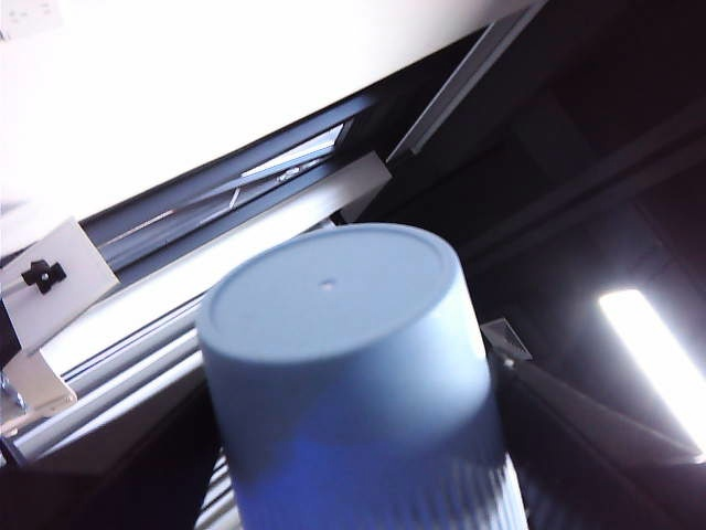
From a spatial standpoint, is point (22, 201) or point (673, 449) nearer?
point (673, 449)

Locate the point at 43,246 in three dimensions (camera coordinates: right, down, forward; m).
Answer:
(-0.660, -0.040, 1.047)

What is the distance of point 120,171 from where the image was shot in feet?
4.133

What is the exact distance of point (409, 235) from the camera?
114 mm

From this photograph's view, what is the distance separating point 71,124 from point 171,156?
0.335 meters

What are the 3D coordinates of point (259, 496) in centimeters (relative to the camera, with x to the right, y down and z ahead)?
(-2.0, 4.4, 9.7)

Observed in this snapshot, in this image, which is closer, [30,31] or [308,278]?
[308,278]

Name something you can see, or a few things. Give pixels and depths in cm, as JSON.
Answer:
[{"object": "blue cup", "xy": [341, 364], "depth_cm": 8.6}]

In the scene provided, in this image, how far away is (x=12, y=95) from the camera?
0.871 m

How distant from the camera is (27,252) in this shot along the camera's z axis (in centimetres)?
104.6

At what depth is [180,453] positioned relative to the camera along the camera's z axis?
9.8cm

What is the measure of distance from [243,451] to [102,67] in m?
1.064

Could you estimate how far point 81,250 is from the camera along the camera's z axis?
1.024 m

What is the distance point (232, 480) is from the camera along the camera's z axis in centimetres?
10.6

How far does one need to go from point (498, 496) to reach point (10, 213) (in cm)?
132.0

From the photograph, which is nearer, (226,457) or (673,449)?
(673,449)

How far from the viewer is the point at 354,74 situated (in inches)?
64.45

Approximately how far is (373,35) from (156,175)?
74.5 cm
